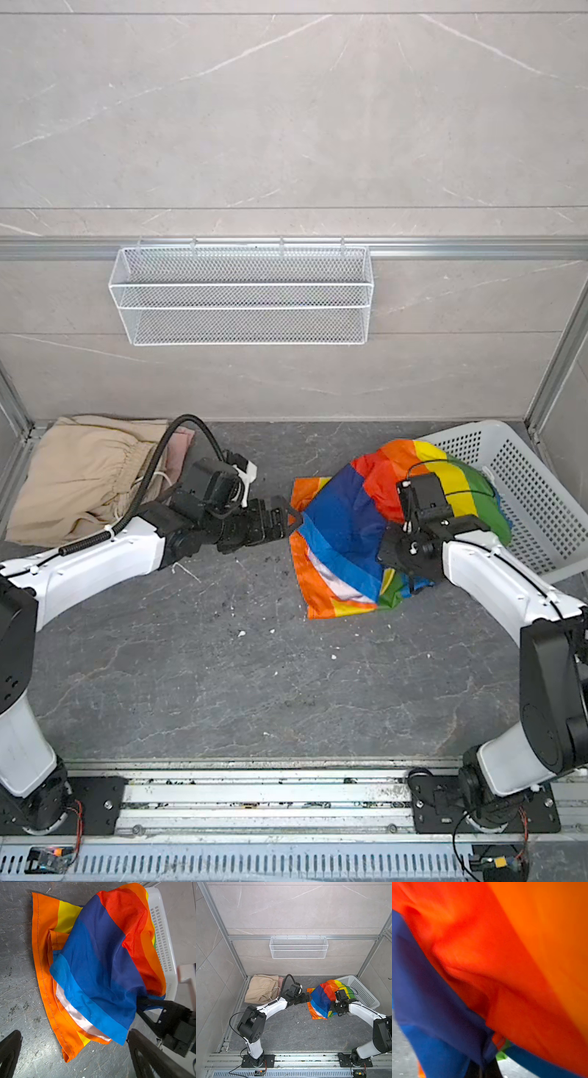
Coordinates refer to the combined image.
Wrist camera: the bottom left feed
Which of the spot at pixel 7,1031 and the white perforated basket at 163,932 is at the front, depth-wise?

the spot at pixel 7,1031

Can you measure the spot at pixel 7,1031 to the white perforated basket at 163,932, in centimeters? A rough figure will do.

56 cm

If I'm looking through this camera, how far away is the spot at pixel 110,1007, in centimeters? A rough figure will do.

20 cm

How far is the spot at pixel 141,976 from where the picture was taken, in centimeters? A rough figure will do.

24 cm

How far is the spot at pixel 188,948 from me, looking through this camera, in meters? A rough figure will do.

0.55 m

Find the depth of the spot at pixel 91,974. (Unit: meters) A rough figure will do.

0.19 m

